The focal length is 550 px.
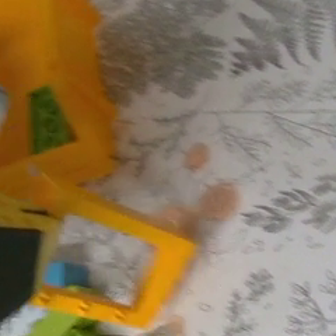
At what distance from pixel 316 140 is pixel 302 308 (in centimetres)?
11.3

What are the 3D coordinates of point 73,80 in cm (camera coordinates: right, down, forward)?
(-6.3, -5.9, 39.2)

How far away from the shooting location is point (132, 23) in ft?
1.506

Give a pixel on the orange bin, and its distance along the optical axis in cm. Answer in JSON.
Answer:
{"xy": [7, 25], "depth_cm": 48.7}

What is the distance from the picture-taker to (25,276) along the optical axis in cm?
24.3

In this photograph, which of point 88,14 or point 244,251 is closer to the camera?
point 244,251

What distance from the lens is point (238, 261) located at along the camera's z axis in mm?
358

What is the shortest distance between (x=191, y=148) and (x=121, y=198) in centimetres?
6.3

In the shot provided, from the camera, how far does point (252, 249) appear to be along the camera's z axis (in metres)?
0.356

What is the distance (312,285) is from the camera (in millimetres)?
332

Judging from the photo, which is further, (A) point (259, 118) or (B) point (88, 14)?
(B) point (88, 14)

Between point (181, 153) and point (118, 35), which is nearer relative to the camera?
point (181, 153)

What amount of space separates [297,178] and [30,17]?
0.872ft

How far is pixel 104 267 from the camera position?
0.397 m

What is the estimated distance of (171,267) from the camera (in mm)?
336

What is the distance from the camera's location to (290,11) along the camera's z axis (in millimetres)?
403

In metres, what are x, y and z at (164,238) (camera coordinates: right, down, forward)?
(-0.002, 0.042, 0.323)

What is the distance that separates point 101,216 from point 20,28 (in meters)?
0.256

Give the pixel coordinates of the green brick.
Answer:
[49,115]
